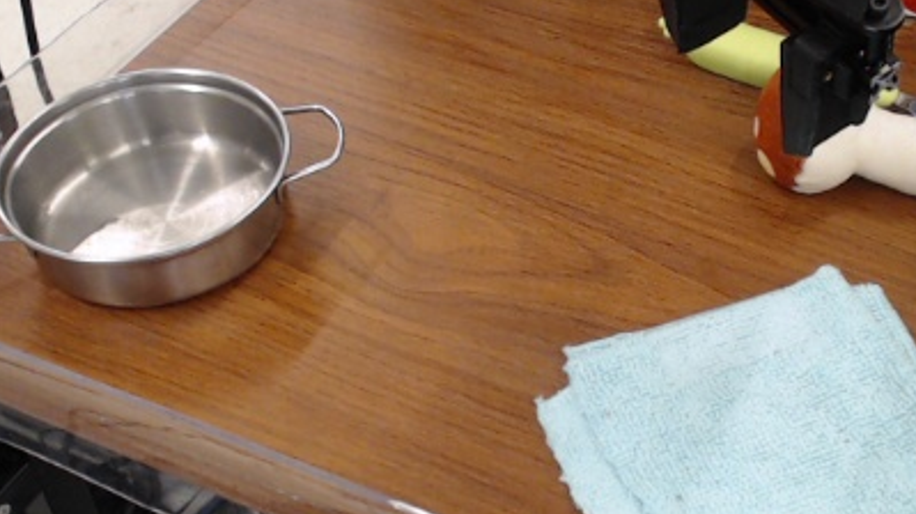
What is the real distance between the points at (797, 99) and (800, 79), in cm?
0.9
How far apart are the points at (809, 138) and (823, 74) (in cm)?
3.0
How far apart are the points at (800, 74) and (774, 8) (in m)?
0.025
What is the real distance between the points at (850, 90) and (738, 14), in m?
0.075
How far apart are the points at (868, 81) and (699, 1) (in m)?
0.081
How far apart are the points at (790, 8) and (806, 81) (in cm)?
2.2
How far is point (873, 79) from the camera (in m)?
0.356
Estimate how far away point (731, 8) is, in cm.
43.2
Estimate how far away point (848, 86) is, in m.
0.368
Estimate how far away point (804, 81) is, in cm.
36.7
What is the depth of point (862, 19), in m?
0.343
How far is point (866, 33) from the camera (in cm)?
34.4
